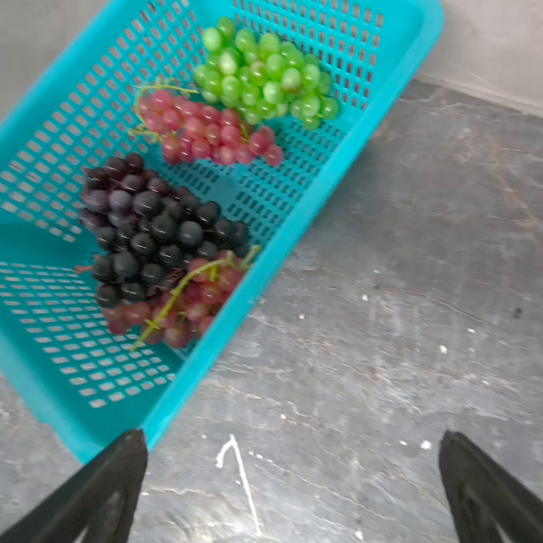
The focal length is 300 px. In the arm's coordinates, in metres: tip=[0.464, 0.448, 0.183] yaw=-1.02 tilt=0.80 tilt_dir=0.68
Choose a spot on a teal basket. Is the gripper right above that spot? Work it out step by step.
Teal basket: pixel (3, 242)
Spot straight below the gripper: (325, 407)
Gap right in the picture ≈ -0.271 m
Gap up in the picture ≈ 0.122 m
Picture right, in the arm's axes = (cos(yaw), sin(yaw)) = (cos(-1.02), sin(-1.02)) = (0.523, -0.852)
Picture up, in the arm's axes = (-sin(yaw), cos(yaw)) = (0.852, 0.523)
Move = gap right × picture right + gap up × picture up = -0.271 × (0.523, -0.852) + 0.122 × (0.852, 0.523) = (-0.038, 0.295) m
Target = tip + move = (0.464, 0.448) + (-0.038, 0.295) = (0.426, 0.743) m
Length of the move = √((-0.038)² + 0.295²) = 0.297 m
Lined up (within 0.02 m)? 0.297 ≥ 0.02, so no
